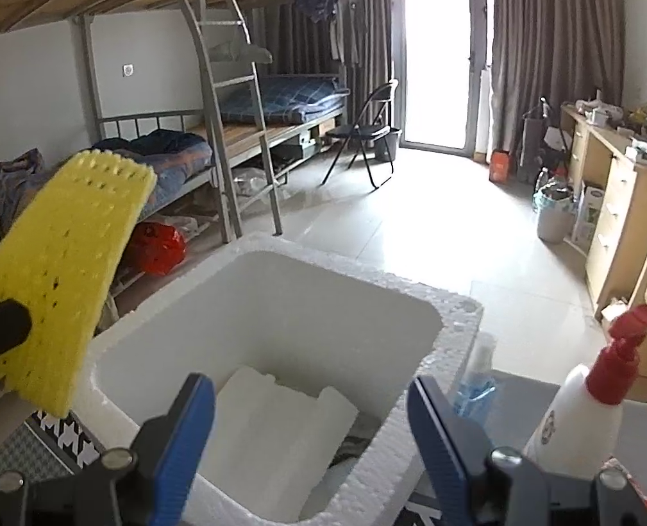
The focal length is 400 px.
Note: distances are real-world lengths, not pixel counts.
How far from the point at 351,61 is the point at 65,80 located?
236.7 centimetres

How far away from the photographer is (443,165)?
3.28 metres

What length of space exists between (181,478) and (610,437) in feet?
0.69

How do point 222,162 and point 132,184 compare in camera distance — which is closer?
point 132,184

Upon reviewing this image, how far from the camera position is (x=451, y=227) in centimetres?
229.1

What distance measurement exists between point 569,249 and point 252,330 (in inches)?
93.21

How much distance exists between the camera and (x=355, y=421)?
0.26m

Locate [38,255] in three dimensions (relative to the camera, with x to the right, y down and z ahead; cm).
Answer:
(-11.5, -0.4, 12.9)

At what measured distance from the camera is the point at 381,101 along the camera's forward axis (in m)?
2.61

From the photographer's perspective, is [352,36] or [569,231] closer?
[569,231]

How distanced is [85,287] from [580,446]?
9.89 inches

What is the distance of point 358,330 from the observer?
24.5cm

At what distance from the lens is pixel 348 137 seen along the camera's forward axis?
2829 mm

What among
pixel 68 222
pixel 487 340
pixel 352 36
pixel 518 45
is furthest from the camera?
pixel 352 36

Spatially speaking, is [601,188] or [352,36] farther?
[352,36]

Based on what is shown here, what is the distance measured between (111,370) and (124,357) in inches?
0.45

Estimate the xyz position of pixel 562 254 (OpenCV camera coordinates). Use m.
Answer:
(1.408, -0.061, 2.017)

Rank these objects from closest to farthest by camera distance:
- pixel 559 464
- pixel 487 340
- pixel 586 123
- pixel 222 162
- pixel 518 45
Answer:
pixel 559 464
pixel 487 340
pixel 222 162
pixel 586 123
pixel 518 45

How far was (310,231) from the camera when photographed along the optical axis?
2.26 metres

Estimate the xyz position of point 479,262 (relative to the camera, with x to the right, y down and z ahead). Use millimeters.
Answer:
(824, -11, 1960)

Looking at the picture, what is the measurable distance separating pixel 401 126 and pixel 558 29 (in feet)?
5.94

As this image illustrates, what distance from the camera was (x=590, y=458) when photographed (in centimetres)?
16.1

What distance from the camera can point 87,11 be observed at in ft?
5.57
